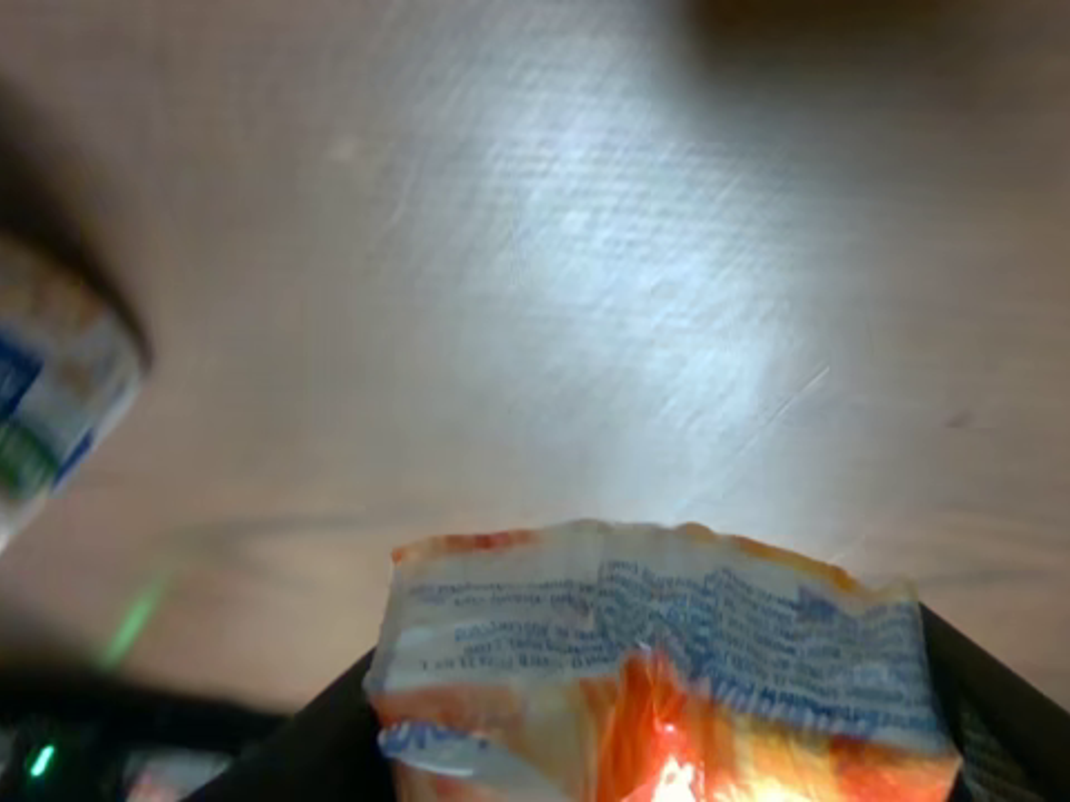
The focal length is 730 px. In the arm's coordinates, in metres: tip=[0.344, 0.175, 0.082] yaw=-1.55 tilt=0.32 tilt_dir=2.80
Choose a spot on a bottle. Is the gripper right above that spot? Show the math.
Bottle: at (39, 346)
Spot straight below the gripper: (695, 279)
Offset right in the picture: about -0.153 m
Offset up in the picture: about -0.015 m
Picture right, in the arm's axes = (cos(yaw), sin(yaw)) = (cos(-1.55), sin(-1.55)) = (0.021, -1.000)
Picture up, in the arm's axes = (-sin(yaw), cos(yaw)) = (1.000, 0.021)
Move = offset right * picture right + offset up * picture up = -0.153 * (0.021, -1.000) + (-0.015) * (1.000, 0.021) = (-0.018, 0.153) m
New position = tip + move = (0.344, 0.175) + (-0.018, 0.153) = (0.326, 0.328) m
Length of the move = sqrt((-0.018)^2 + 0.153^2) = 0.154 m
Lined up (within 0.02 m)? 0.154 >= 0.02, so no
